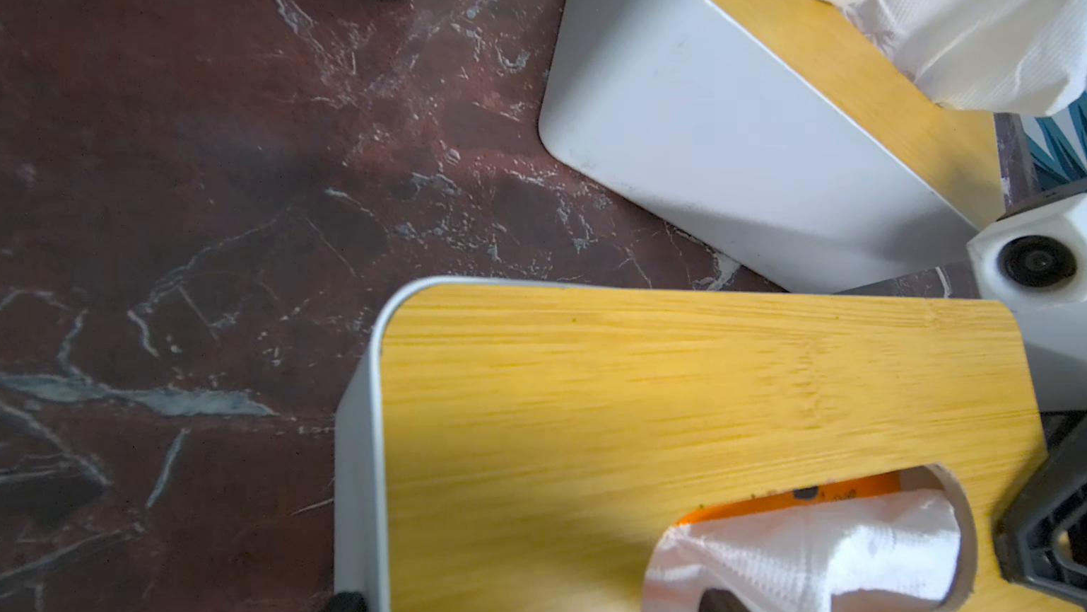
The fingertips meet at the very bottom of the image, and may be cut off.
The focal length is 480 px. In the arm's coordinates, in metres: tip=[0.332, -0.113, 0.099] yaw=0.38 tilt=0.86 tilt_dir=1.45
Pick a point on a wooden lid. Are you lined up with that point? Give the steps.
Wooden lid: pixel (662, 418)
Spot straight below the gripper: (533, 610)
Error right in the picture ≈ 0.023 m
Error up in the picture ≈ 0.035 m
Picture right, in the arm's axes = (cos(yaw), sin(yaw)) = (cos(0.38), sin(0.38)) = (0.929, 0.371)
Picture up, in the arm's axes = (-sin(yaw), cos(yaw)) = (-0.371, 0.929)
Move = error right × picture right + error up × picture up = 0.023 × (0.929, 0.371) + 0.035 × (-0.371, 0.929) = (0.008, 0.041) m
Goal = tip + move = (0.332, -0.113) + (0.008, 0.041) = (0.340, -0.072) m
Distance to move = √(0.008² + 0.041²) = 0.042 m
Lined up (within 0.02 m)? 0.042 ≥ 0.02, so no
